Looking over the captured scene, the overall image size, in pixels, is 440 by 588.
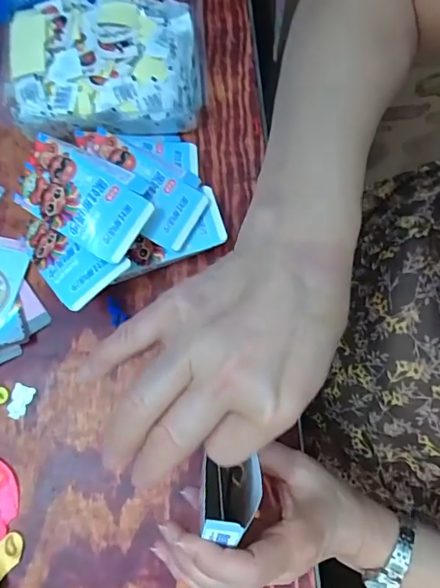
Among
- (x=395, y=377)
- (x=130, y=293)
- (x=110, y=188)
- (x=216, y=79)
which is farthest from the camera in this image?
(x=216, y=79)

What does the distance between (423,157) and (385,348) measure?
2.453 feet

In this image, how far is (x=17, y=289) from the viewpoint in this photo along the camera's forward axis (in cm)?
44.8

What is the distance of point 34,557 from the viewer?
0.40 meters

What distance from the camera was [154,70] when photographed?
0.47 metres

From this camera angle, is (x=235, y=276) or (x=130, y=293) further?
(x=130, y=293)

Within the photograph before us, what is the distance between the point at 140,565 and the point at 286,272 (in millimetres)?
325

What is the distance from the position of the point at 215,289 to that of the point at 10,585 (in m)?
0.36

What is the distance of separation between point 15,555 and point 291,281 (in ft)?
1.19

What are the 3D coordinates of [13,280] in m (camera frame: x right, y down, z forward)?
(-0.201, -0.013, 0.450)

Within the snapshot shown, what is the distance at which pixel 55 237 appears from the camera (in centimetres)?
42.0

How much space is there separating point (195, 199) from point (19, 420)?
0.26 metres

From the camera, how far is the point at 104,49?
46.7 cm

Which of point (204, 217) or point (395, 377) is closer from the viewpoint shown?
point (395, 377)

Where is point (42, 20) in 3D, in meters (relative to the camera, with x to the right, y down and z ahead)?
(-0.184, -0.283, 0.473)

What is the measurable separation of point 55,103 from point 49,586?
44.2 cm

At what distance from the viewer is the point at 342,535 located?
30.4 centimetres

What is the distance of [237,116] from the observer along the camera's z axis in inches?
19.64

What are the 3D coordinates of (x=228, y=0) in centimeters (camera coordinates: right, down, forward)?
(1.0, -35.2, 55.0)

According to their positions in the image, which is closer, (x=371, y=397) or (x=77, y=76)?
(x=371, y=397)

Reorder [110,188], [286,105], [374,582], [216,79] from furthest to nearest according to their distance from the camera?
[216,79]
[110,188]
[374,582]
[286,105]

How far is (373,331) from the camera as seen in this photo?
384 millimetres

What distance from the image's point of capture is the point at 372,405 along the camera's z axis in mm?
404
